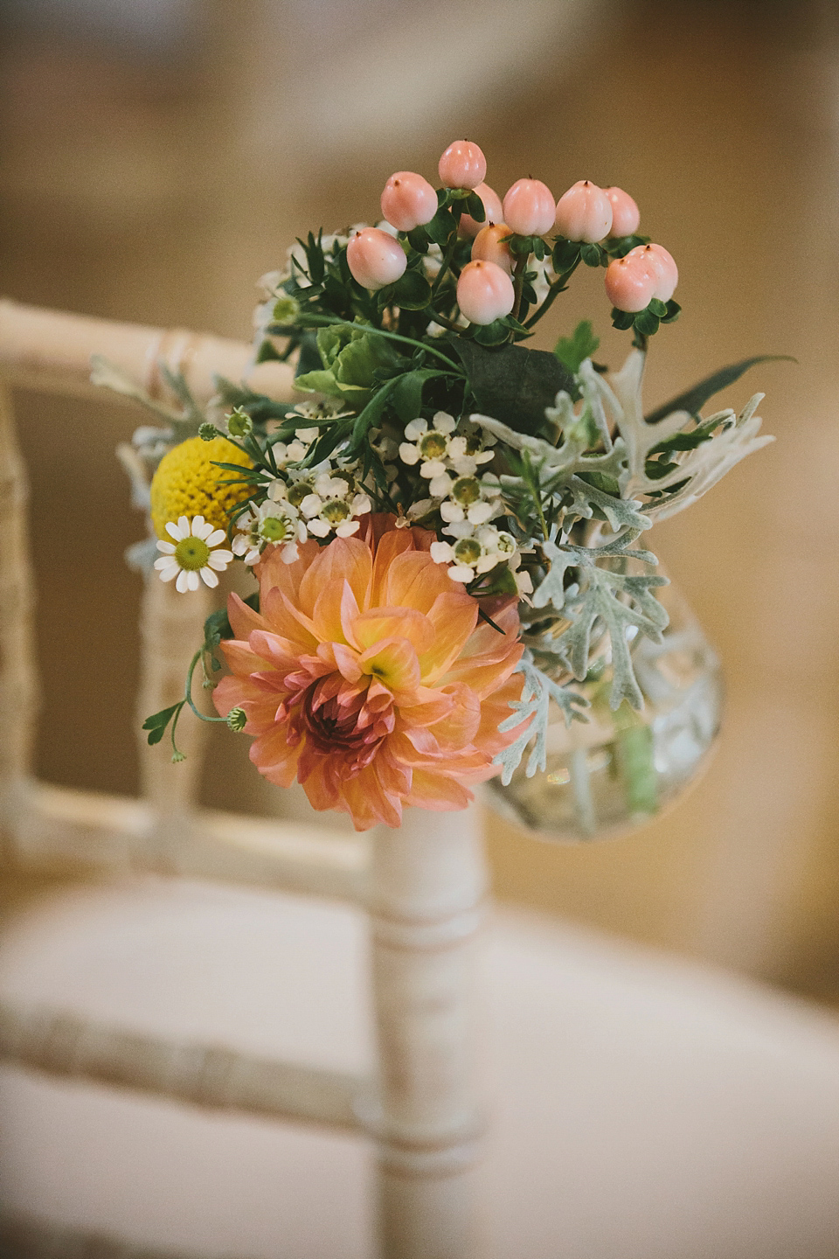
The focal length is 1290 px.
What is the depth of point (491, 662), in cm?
33.3
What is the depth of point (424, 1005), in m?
0.506
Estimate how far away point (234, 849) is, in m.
0.564
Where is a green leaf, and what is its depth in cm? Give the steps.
Location: (712, 386)
Endpoints: (647, 420), (787, 354)
Span in the image = √((787 − 647)² + (420 − 354)²) = 155 px
Physical span ≈ 4.8 cm
Depth = focal length × physical span ÷ span in the image = 1290 × 4.8 ÷ 155 = 39.9 cm
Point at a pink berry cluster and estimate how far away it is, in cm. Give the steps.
Location: (516, 238)
Endpoints: (355, 233), (675, 263)
Span in the image = √((675 − 355)² + (263 − 233)²) = 321 px
Physical span ≈ 8.4 cm
Depth = focal length × physical span ÷ span in the image = 1290 × 8.4 ÷ 321 = 33.8 cm
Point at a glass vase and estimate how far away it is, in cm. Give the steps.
Location: (626, 740)
Endpoints: (537, 834), (710, 647)
Span in the image = √((710 − 537)² + (834 − 647)²) = 255 px
Physical span ≈ 8.7 cm
Depth = focal length × physical span ÷ span in the image = 1290 × 8.7 ÷ 255 = 44.0 cm
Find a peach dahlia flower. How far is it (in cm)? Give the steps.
Location: (370, 677)
Endpoints: (257, 571), (491, 775)
Span in the image = √((491 − 257)² + (775 − 571)²) = 310 px
Physical span ≈ 7.9 cm
Depth = focal length × physical span ÷ span in the image = 1290 × 7.9 ÷ 310 = 32.9 cm
